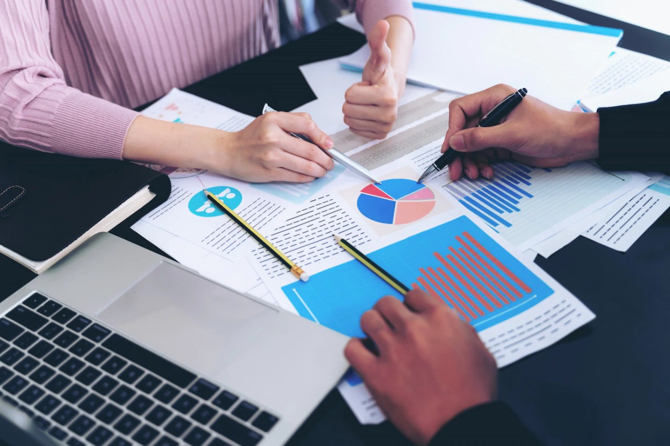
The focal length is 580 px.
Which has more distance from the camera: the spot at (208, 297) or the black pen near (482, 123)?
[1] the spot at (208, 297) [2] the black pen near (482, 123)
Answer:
[2] the black pen near (482, 123)
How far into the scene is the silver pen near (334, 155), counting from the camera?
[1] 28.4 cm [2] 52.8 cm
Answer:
[2] 52.8 cm
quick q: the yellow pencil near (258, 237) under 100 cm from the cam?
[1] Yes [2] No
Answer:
[1] Yes
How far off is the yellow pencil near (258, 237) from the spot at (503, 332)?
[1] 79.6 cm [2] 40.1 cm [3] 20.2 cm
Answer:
[3] 20.2 cm
